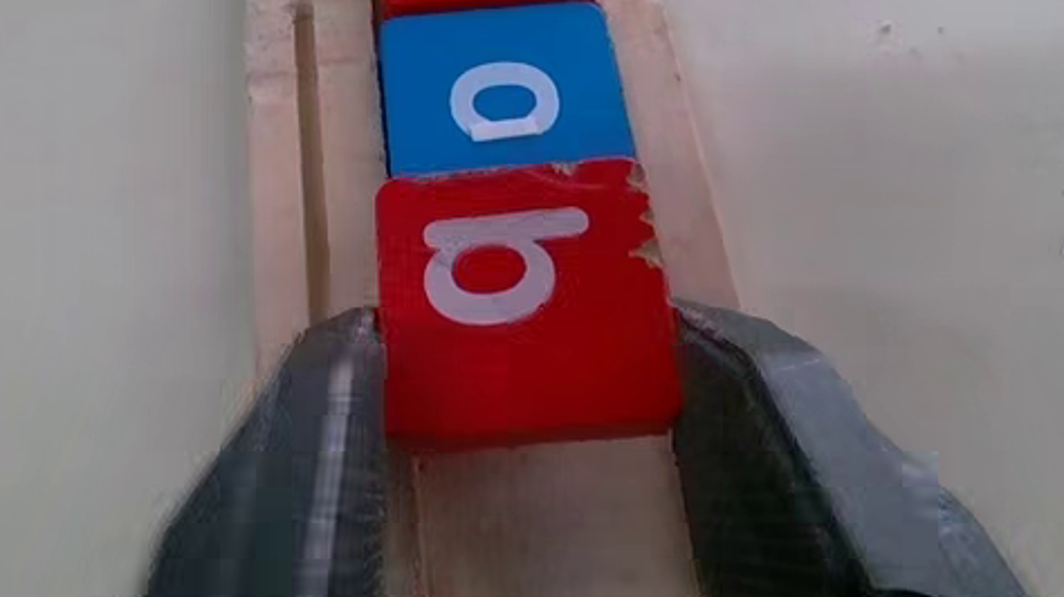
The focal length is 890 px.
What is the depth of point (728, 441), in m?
0.078
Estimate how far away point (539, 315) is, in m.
0.094
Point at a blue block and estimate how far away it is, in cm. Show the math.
Position in the image: (512, 86)
Edge pixels: (385, 98), (617, 77)
Apparent size = √((617 − 385)² + (98 − 77)²) = 233 px
Actual size ≈ 3.2 cm
Depth = focal length × actual size ÷ apparent size = 890 × 3.2 ÷ 233 = 12.2 cm
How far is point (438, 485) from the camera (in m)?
0.102
